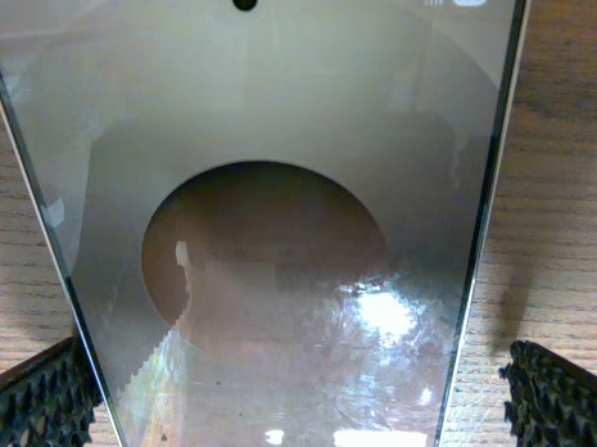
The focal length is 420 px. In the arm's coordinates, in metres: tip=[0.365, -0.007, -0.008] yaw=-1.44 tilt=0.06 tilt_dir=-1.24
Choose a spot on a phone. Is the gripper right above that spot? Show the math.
Phone: pixel (257, 125)
Going straight down, the gripper lands at: (309, 364)
Gap right in the image ≈ -0.008 m
Gap up in the image ≈ 0.055 m
Image right, in the arm's axes = (cos(yaw), sin(yaw)) = (cos(-1.44), sin(-1.44)) = (0.130, -0.991)
Image up, in the arm's axes = (-sin(yaw), cos(yaw)) = (0.991, 0.130)
Move = gap right × image right + gap up × image up = -0.008 × (0.130, -0.991) + 0.055 × (0.991, 0.130) = (0.053, 0.015) m
Target = tip + move = (0.365, -0.007) + (0.053, 0.015) = (0.418, 0.008) m
Length of the move = √(0.053² + 0.015²) = 0.055 m
Lined up (within 0.02 m)? 0.055 ≥ 0.02, so no
